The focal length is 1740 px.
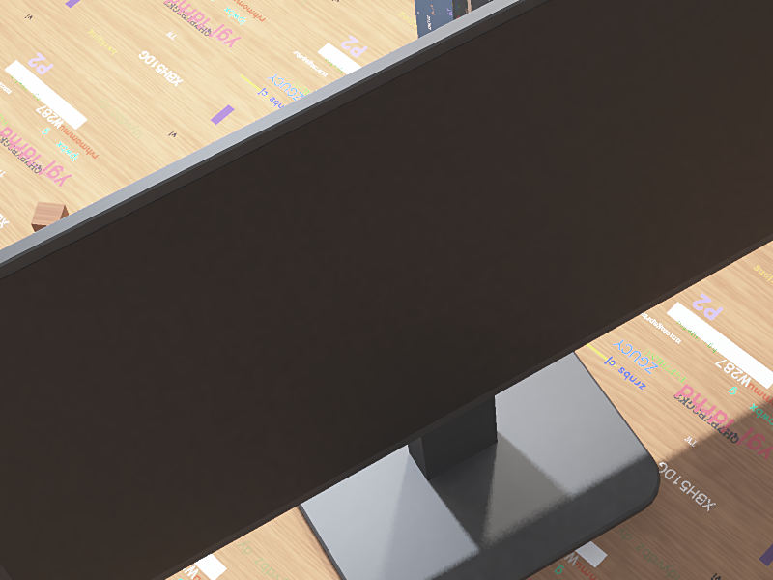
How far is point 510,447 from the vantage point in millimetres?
1173

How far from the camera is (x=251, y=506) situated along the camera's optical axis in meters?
1.033

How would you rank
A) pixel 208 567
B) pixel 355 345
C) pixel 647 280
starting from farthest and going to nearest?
1. pixel 208 567
2. pixel 647 280
3. pixel 355 345

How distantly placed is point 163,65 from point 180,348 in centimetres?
56.4

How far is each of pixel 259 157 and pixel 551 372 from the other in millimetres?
472

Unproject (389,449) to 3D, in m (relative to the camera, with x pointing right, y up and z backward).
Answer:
(0.002, -0.098, -1.073)

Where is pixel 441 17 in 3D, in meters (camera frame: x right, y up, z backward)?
(0.042, 0.207, -1.323)

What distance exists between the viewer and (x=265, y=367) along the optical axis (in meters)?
0.918

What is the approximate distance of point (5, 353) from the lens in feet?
2.582

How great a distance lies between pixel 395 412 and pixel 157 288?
26.4 cm

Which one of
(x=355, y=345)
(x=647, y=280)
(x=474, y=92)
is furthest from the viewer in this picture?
(x=647, y=280)

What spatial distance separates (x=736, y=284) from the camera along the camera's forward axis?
1.235 m

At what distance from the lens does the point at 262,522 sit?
1058mm

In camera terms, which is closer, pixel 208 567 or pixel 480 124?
pixel 480 124

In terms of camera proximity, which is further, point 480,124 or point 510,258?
point 510,258

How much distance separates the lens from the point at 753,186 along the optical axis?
105.8 centimetres

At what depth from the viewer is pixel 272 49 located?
4.524ft

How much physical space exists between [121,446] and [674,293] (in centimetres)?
39.7

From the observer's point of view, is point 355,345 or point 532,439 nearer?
point 355,345

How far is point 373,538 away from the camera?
1.147 meters

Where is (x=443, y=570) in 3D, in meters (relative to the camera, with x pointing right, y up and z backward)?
(0.037, -0.183, -1.131)

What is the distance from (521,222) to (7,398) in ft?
0.968
